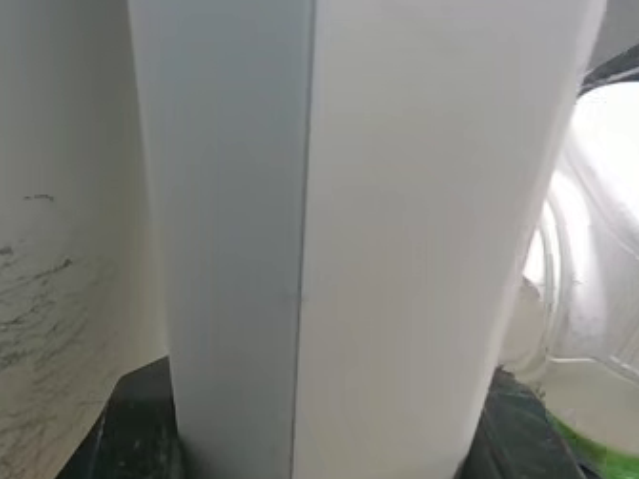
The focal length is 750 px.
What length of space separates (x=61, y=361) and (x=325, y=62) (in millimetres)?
73

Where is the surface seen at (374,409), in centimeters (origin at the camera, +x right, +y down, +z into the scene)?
(0.4, 1.4, 6.3)

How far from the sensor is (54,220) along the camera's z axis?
9.1 cm

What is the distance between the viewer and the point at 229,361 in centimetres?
6.1

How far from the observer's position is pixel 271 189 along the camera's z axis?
5.5cm

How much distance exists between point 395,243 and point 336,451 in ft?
0.066

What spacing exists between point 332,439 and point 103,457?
21 mm

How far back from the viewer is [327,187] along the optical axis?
5.5 centimetres

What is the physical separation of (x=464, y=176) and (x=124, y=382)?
4.3 centimetres

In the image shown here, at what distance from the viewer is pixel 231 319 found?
0.059 meters

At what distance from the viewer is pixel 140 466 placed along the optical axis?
0.210 ft

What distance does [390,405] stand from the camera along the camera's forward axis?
63mm

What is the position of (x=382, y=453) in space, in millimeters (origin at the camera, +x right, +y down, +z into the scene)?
(5, 19, 66)

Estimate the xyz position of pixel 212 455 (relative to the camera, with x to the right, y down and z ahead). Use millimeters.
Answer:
(-10, 20, 67)

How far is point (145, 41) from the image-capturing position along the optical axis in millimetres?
53

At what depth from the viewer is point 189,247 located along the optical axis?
0.190 ft

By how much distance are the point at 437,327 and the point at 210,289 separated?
0.72 inches

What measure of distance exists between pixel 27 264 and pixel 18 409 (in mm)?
25
